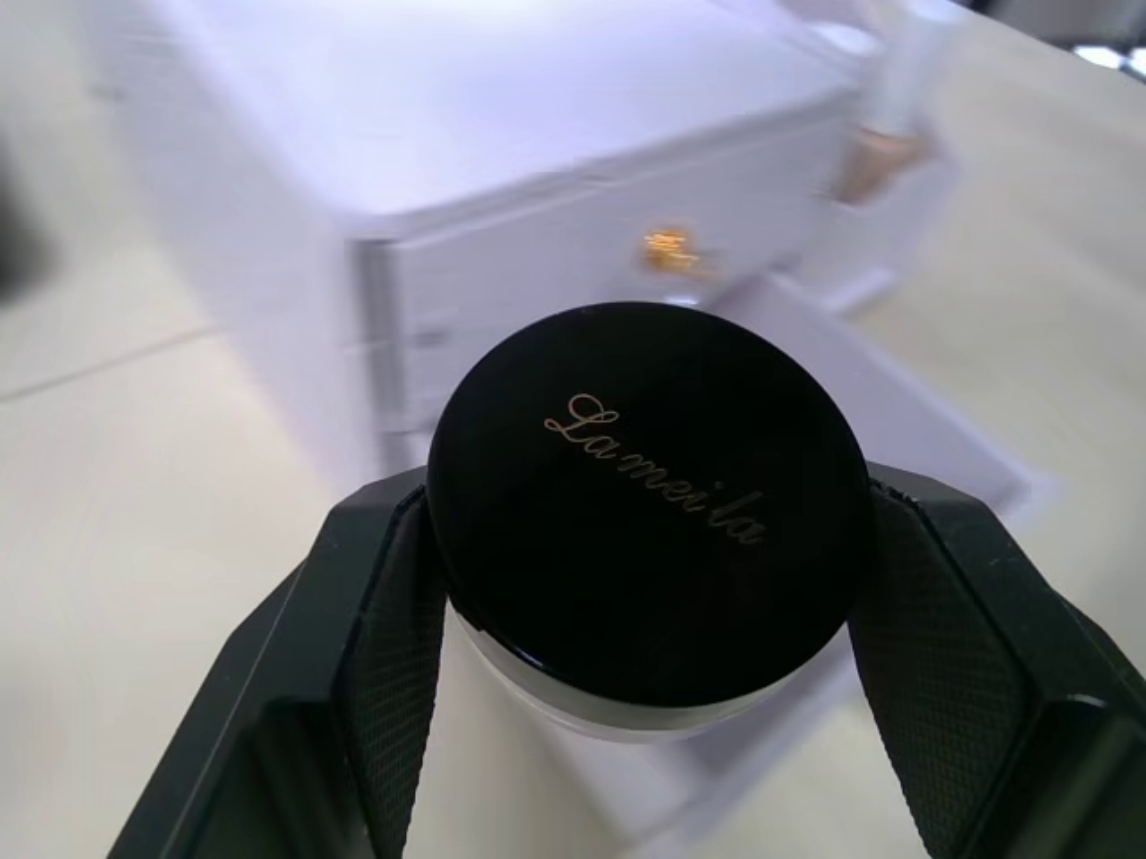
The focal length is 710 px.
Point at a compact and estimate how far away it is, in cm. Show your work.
Position in the image: (647, 484)
Edge pixels: (514, 336), (774, 683)
Apparent size = √((774 − 514)² + (683 − 336)²) = 434 px
True size ≈ 5.0 cm
Depth = focal length × true size / apparent size = 710 × 5.0 / 434 = 8.2 cm
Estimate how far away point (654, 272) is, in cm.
18.3
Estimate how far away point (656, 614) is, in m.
0.074
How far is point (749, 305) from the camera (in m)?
0.232
